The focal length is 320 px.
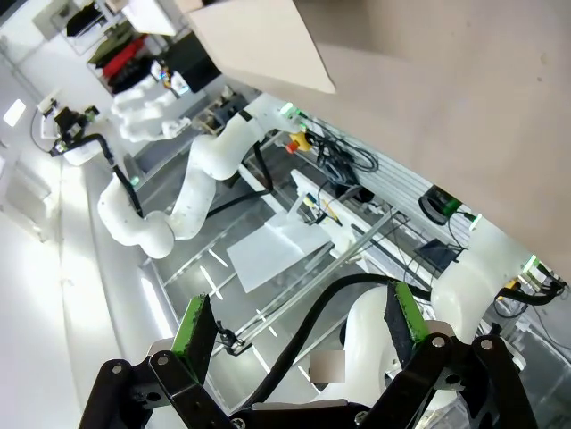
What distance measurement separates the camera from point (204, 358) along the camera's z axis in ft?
0.394

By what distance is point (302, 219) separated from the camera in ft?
4.614

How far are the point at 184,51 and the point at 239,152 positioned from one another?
7.980 ft

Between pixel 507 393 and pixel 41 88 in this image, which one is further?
pixel 41 88

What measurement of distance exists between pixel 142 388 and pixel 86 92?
6.374 meters

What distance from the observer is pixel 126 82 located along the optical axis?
490.4cm

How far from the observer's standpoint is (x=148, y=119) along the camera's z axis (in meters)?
2.545

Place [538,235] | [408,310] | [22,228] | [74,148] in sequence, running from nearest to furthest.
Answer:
[408,310], [538,235], [74,148], [22,228]

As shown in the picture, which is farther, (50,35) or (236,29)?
(50,35)

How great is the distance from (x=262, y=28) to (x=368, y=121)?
0.246m

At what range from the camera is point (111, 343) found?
7.699 feet

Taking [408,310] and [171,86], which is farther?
[171,86]

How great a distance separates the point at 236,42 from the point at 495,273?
57.8 centimetres

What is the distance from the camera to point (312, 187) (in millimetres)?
1299

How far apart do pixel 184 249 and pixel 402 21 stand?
4.267 metres

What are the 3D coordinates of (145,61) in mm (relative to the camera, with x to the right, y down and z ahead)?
(-2629, -3009, 5213)

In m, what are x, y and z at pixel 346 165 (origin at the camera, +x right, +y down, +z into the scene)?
(0.214, -0.197, 1.125)

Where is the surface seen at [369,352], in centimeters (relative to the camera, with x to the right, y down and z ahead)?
(13.6, 21.2, 48.9)

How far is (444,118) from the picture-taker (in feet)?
1.180

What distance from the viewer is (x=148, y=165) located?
5.195m

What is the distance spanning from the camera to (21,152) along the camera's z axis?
9.637ft

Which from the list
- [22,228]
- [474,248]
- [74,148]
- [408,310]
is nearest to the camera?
[408,310]

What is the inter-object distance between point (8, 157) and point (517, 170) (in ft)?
13.571
